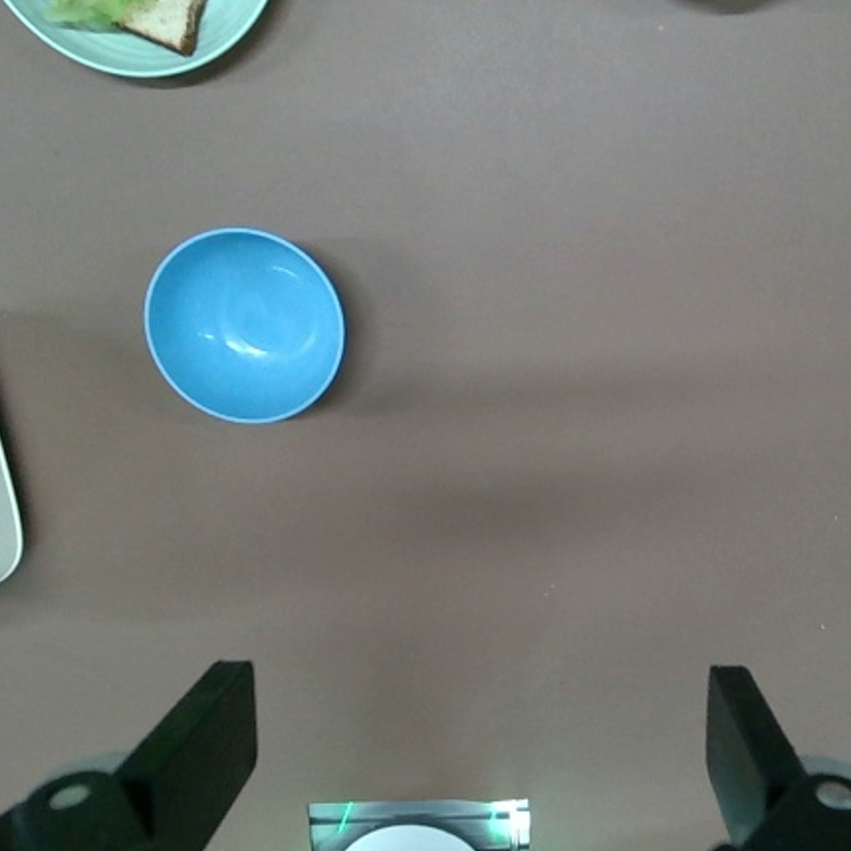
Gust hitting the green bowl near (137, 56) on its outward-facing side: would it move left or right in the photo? right
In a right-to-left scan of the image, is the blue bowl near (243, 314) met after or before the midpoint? after
